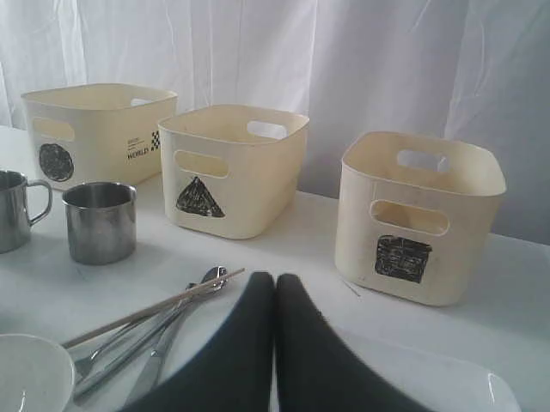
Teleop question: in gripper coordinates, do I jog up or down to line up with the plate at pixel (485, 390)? Down.
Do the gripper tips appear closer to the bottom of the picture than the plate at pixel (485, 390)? No.
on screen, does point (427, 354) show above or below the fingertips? Below.
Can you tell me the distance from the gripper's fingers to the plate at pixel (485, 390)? About 34.4 centimeters.
